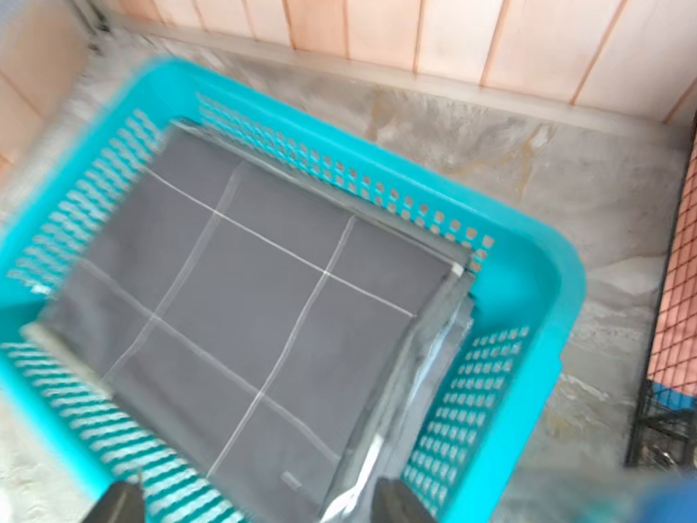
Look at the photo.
The point at (532,274) or the point at (504,401), farther from camera? Answer: The point at (532,274)
The point at (51,143) or the point at (121,313), farther from camera? Answer: The point at (51,143)
Are the camera and the point at (574,34) separated by more than 100 cm? Yes or no? Answer: No
